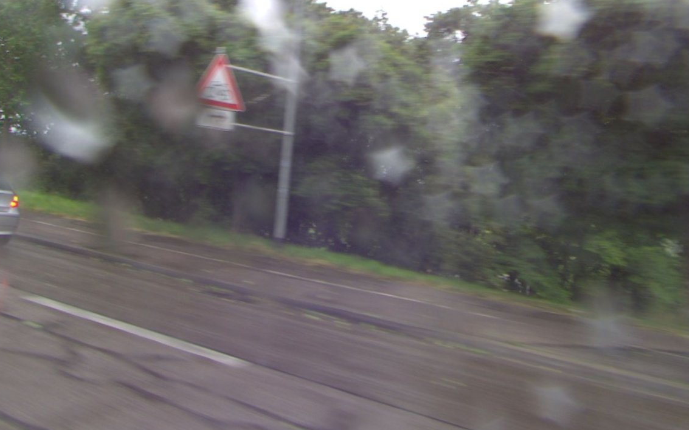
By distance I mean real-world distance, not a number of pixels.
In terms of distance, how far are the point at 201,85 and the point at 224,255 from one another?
130 inches

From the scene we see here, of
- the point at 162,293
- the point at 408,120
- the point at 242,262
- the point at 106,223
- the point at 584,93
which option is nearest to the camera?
the point at 162,293

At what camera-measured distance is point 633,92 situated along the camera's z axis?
29.9 ft

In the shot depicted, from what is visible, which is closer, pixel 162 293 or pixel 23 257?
pixel 162 293

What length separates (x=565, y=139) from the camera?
10.2m

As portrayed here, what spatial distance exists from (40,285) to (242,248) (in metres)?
5.70

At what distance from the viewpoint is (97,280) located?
8535 mm

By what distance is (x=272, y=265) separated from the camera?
11.9 m

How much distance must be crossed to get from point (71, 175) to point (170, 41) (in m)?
15.2

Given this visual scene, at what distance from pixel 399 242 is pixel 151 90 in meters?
10.1

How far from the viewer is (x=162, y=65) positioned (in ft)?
47.5

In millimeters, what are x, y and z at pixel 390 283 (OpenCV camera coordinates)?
(829, 1225, 11167)

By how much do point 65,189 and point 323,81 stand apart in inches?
673

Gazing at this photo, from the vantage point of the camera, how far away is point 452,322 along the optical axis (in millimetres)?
8233

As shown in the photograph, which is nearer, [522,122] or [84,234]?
[522,122]

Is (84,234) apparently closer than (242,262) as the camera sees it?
No

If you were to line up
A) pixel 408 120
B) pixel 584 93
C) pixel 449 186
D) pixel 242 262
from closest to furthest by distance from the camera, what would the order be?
1. pixel 584 93
2. pixel 242 262
3. pixel 408 120
4. pixel 449 186

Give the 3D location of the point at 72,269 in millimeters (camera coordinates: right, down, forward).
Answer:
(-4245, 824, 9216)

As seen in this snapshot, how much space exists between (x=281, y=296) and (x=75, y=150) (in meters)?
15.0

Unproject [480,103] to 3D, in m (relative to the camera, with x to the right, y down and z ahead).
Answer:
(2.56, -2.03, 11.39)

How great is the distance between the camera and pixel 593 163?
10242 mm

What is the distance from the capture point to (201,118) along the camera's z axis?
11666 millimetres

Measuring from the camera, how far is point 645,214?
33.9ft
